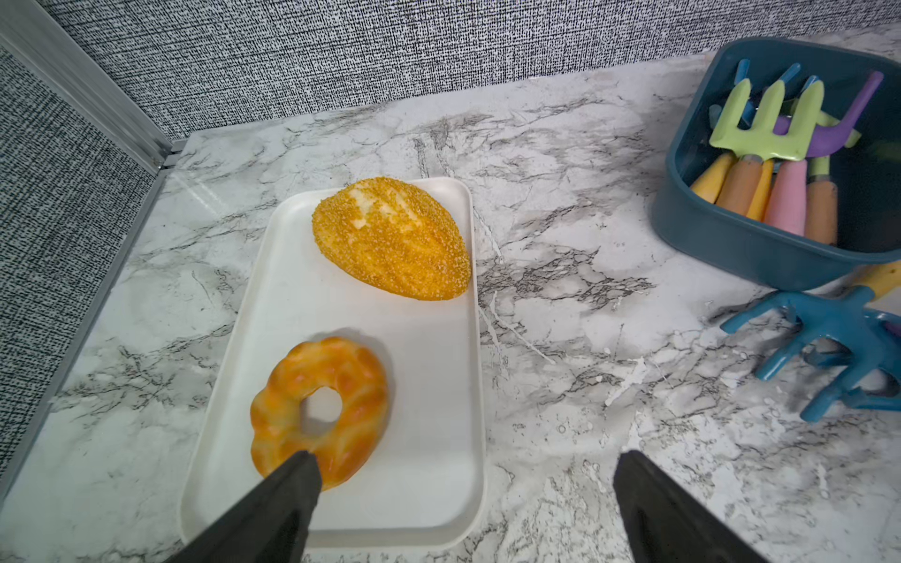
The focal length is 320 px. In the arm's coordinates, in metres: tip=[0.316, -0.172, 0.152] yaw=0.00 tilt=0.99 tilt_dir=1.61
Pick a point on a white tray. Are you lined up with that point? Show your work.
White tray: pixel (411, 501)
Going straight down, the gripper lands at: (474, 473)
Offset right in the image ≈ -0.044 m
Offset up in the image ≈ -0.016 m
Image right, in the arm's axes = (cos(yaw), sin(yaw)) = (cos(0.00), sin(0.00)) = (1.000, 0.000)
Image up, in the arm's axes = (-sin(yaw), cos(yaw)) = (0.000, 1.000)
Move = offset right × image right + offset up × image up = -0.044 × (1.000, 0.000) + (-0.016) × (0.000, 1.000) = (-0.044, -0.016) m
New position = tip + move = (0.316, -0.172) + (-0.044, -0.016) = (0.272, -0.188) m
Distance to move = √((-0.044)² + (-0.016)²) = 0.047 m
Lined up (within 0.02 m)? 0.047 ≥ 0.02, so no
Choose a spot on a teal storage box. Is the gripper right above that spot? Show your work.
Teal storage box: pixel (755, 251)
Going straight down, the gripper lands at: (474, 473)
Offset right in the image ≈ 0.214 m
Offset up in the image ≈ 0.133 m
Image right, in the arm's axes = (cos(yaw), sin(yaw)) = (cos(0.00), sin(0.00)) = (1.000, 0.000)
Image up, in the arm's axes = (-sin(yaw), cos(yaw)) = (0.000, 1.000)
Move = offset right × image right + offset up × image up = 0.214 × (1.000, 0.000) + 0.133 × (0.000, 1.000) = (0.214, 0.133) m
New position = tip + move = (0.316, -0.172) + (0.214, 0.133) = (0.530, -0.039) m
Distance to move = √(0.214² + 0.133²) = 0.252 m
Lined up (within 0.02 m)? 0.252 ≥ 0.02, so no
